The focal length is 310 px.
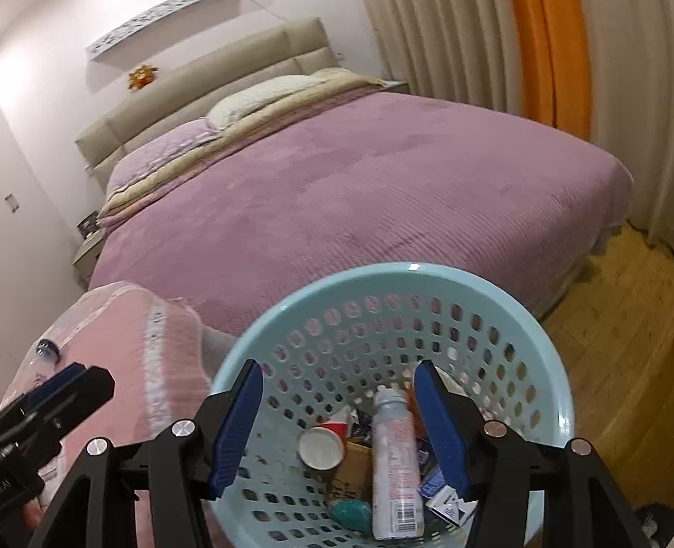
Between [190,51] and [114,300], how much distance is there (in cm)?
208.0

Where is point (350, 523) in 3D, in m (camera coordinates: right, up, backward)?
(0.013, -0.253, -0.245)

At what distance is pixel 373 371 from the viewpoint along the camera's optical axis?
329 millimetres

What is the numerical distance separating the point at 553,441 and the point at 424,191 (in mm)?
597

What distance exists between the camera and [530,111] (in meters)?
1.215

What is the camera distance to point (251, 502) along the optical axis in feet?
0.609

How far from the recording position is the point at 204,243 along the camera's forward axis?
0.798 m

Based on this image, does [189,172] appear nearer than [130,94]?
Yes

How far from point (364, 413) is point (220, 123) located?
1.561m

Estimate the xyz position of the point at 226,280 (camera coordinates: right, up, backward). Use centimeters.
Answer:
(-23.5, -1.1, -64.0)

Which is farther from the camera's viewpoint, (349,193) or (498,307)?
(349,193)

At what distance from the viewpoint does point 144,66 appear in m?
1.434

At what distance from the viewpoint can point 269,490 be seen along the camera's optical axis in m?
0.220

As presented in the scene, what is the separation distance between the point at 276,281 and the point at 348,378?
300mm

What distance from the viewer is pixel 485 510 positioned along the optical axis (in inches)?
1.80

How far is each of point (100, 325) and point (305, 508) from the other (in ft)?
1.095

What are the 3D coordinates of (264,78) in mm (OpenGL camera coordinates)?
(-471, 1267, -1710)

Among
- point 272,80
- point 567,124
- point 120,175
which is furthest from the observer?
point 272,80

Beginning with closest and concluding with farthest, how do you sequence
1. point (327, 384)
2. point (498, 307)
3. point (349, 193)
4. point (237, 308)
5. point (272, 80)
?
point (498, 307) → point (327, 384) → point (237, 308) → point (349, 193) → point (272, 80)

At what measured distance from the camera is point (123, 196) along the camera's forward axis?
50.04 inches

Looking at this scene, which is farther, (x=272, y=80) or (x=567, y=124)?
(x=272, y=80)

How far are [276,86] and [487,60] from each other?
3.830ft

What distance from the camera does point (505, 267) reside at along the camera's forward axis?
0.506 m
